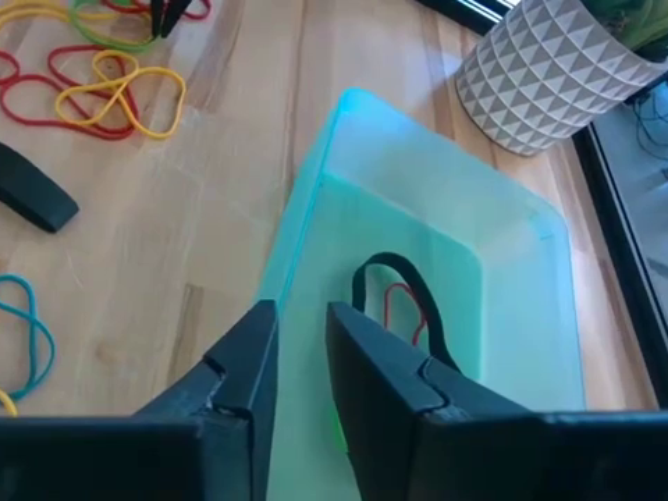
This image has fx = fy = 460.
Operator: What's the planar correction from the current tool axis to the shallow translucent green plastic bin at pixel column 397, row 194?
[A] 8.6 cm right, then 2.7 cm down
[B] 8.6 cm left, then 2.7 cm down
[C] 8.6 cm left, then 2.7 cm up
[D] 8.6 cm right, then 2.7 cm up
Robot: [A] 8.6 cm right, then 2.7 cm down
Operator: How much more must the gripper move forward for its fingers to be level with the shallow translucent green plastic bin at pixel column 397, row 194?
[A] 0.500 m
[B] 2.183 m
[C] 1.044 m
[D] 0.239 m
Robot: [D] 0.239 m
